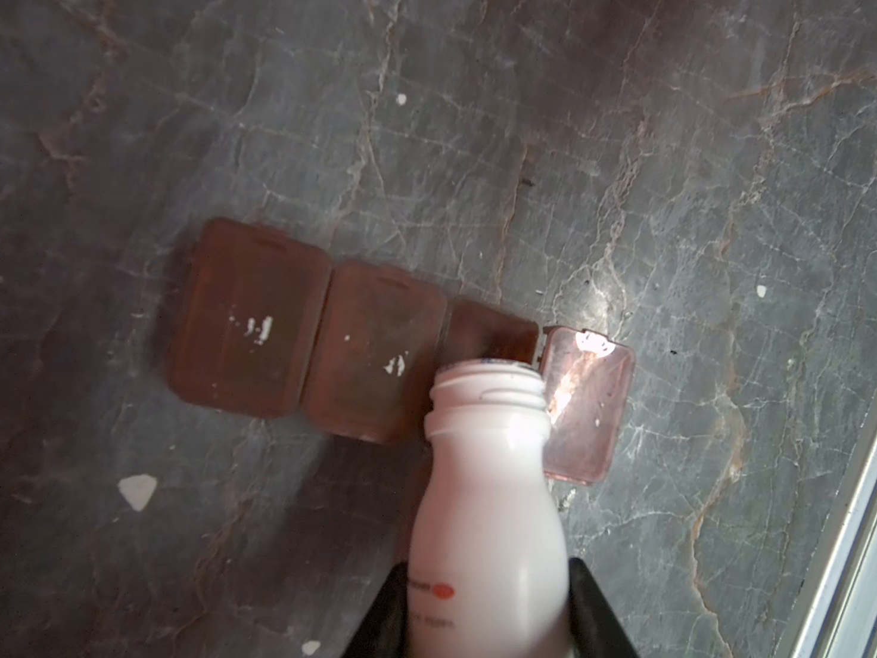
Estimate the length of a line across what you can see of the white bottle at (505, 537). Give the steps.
Physical size ≈ 3.1 cm
Opposite edges: (411, 537), (564, 537)
Size in the image = 564 - 411 = 153 px
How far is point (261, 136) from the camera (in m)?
0.113
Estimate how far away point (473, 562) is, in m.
0.073
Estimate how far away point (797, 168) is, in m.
0.164
